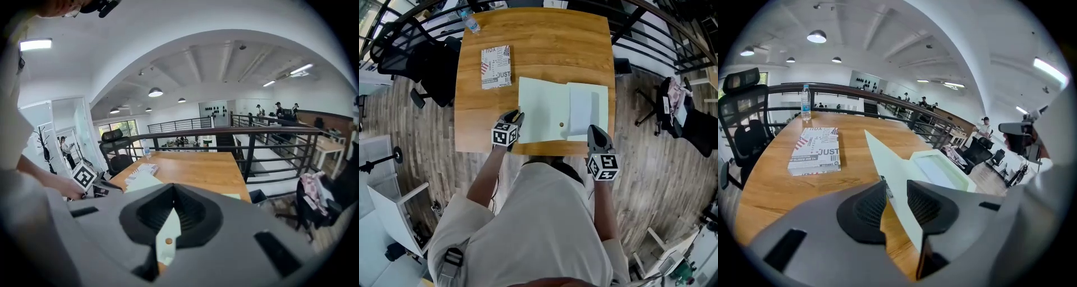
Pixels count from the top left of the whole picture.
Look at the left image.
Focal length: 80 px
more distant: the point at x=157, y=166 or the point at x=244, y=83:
the point at x=244, y=83
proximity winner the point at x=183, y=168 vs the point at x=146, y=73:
the point at x=183, y=168
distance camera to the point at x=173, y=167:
0.70 meters
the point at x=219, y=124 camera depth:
6.83 meters
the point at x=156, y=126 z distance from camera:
7.64 meters
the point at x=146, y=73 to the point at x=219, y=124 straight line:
6.59 meters
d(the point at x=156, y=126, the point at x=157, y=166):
7.29 meters
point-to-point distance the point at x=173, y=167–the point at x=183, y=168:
0.08 meters
